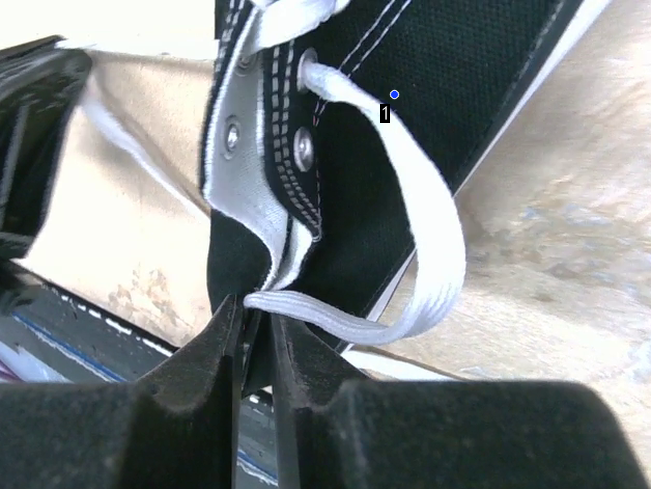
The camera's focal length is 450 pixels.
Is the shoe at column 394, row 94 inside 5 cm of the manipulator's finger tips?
nope
